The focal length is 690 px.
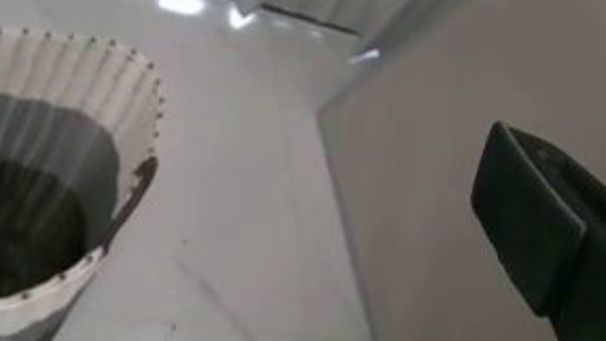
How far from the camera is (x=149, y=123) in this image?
0.942 metres

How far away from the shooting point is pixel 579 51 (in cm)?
131.1

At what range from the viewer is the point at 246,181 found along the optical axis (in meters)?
1.555

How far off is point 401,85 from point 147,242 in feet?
2.225

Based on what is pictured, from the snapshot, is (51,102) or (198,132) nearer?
(51,102)

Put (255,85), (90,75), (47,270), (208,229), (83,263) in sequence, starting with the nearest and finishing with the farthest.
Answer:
1. (83,263)
2. (90,75)
3. (47,270)
4. (208,229)
5. (255,85)

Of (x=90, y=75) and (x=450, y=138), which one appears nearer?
(x=90, y=75)

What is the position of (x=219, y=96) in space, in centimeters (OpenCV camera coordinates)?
(-20.5, -17.8, 163.6)

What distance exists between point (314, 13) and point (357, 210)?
627mm

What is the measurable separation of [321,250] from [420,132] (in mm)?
336

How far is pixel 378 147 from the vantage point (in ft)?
5.328

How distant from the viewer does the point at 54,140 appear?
41.96 inches

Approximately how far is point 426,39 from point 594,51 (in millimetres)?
383

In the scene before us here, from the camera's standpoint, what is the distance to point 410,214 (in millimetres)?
1514

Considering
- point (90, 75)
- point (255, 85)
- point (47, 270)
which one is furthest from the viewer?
point (255, 85)

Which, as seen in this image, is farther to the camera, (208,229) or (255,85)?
(255,85)

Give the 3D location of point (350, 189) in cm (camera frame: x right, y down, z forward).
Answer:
(10.1, 4.3, 165.8)

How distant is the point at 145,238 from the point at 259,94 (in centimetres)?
53.8

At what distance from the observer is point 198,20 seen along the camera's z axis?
68.03 inches

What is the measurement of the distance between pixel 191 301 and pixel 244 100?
21.86 inches

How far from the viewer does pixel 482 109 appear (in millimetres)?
1434

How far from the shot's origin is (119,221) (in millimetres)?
743

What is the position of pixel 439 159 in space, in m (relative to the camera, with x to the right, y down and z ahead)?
(0.269, -0.023, 1.488)
